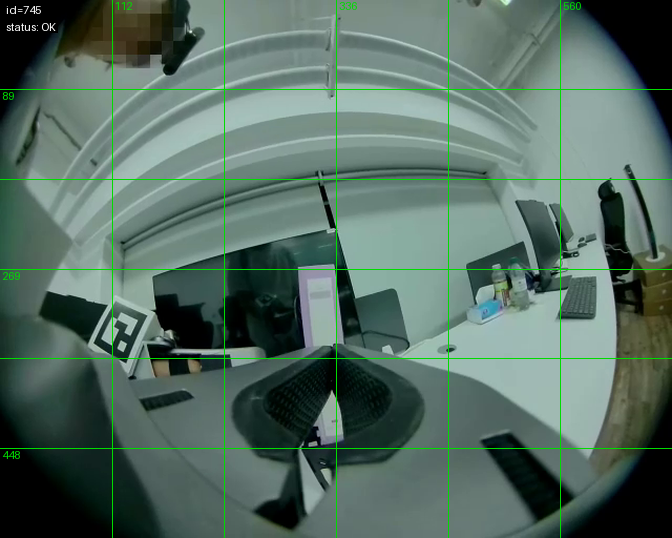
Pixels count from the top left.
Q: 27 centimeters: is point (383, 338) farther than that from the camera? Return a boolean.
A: True
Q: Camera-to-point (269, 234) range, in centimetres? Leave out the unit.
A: 85.5
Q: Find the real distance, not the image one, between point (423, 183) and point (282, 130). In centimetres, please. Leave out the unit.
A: 102.3
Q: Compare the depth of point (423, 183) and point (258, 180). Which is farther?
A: point (423, 183)
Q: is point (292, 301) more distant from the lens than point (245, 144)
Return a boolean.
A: False
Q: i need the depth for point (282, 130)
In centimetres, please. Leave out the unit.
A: 74.5
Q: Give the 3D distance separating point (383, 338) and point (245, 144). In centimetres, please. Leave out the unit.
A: 123.6
